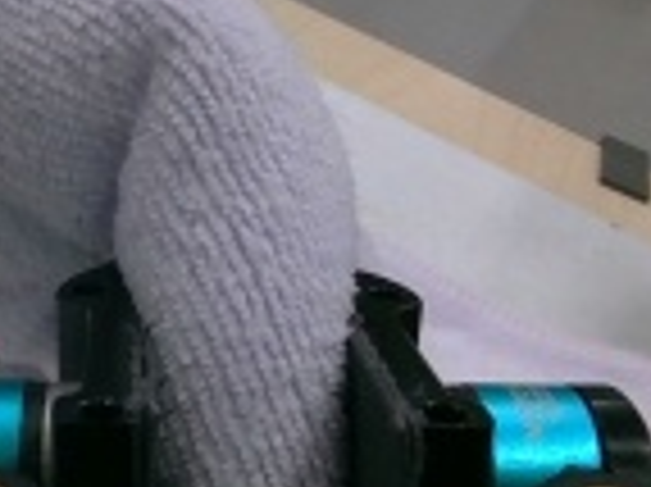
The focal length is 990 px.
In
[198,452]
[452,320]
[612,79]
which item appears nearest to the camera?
[198,452]

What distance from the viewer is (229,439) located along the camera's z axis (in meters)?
0.083

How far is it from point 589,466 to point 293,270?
0.029 m

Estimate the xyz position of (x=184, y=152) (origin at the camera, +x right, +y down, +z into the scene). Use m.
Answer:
(-0.013, -0.008, 0.087)

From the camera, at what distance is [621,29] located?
2.675 meters

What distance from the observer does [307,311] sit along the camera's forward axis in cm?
8.8

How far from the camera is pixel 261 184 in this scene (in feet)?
0.291

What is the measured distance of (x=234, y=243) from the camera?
3.42 inches

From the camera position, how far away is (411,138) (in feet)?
1.179

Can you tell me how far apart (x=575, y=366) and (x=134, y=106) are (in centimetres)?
20.7

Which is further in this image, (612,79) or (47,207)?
(612,79)

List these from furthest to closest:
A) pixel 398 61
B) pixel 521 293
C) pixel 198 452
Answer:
pixel 398 61 > pixel 521 293 > pixel 198 452

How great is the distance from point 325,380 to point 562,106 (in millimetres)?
2113

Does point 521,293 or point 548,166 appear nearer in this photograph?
point 521,293

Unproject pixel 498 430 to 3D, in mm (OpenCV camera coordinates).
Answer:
(14, 15, 84)

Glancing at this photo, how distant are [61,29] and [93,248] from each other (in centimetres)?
2.1

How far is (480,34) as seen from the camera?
2.311 metres

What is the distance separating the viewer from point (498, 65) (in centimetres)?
219.5

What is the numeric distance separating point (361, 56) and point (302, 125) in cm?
34.6

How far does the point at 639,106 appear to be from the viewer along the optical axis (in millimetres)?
2269

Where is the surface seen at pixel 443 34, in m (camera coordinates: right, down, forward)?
(0.240, -0.448, 2.236)

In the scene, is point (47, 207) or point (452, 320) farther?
point (452, 320)
